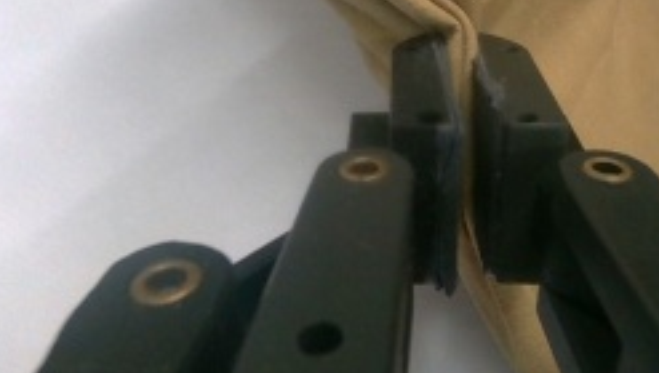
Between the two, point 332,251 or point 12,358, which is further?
point 12,358

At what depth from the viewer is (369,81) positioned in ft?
0.50

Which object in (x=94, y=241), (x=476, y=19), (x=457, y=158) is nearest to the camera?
(x=457, y=158)

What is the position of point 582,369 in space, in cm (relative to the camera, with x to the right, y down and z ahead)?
(3.1, 2.2, 6.8)

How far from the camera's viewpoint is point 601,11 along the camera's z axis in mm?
135

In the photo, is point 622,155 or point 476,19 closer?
point 622,155

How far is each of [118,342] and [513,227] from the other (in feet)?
0.17

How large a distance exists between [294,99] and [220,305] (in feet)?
0.30

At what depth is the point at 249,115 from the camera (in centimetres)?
14.4

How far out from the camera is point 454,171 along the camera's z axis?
81mm

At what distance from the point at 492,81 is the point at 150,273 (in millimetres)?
55

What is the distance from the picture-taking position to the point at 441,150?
0.08 meters

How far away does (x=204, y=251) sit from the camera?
68 millimetres

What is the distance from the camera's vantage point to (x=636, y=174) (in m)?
0.07

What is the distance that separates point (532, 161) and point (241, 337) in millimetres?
43

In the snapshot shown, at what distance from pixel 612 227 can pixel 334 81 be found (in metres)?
0.10

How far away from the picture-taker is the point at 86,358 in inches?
2.20

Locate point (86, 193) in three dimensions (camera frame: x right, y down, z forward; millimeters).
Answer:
(-51, 1, 134)

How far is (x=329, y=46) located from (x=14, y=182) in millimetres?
78

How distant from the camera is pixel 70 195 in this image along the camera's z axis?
5.23 inches

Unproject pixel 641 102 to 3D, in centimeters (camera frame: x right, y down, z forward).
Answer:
(8.5, -2.3, 14.6)

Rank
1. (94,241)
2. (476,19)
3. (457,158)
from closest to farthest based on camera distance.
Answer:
(457,158)
(476,19)
(94,241)

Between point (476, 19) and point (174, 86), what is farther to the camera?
point (174, 86)
